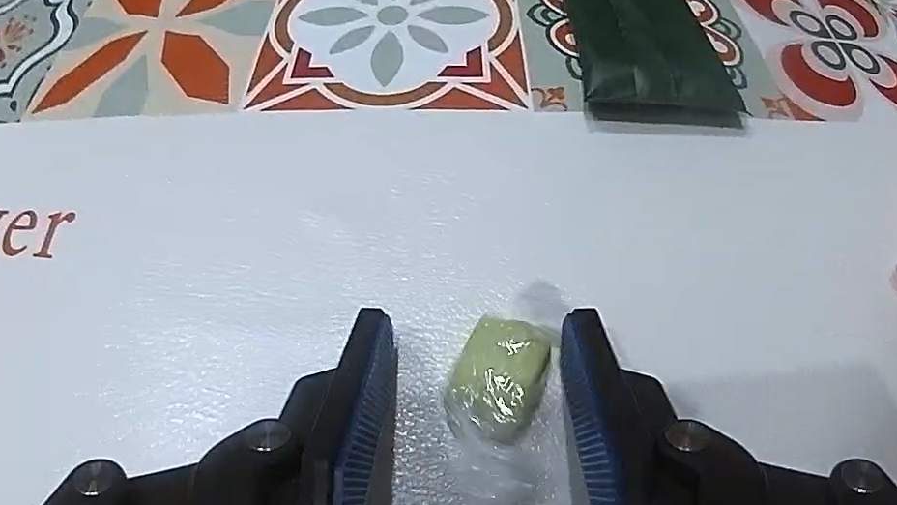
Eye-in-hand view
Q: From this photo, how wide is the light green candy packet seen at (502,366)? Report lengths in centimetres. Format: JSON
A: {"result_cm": 2.0}
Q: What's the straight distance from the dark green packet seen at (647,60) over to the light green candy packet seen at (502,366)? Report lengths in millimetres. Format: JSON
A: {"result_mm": 109}
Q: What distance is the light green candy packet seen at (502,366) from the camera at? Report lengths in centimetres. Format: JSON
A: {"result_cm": 12.1}
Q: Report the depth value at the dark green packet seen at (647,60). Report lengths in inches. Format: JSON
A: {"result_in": 7.1}
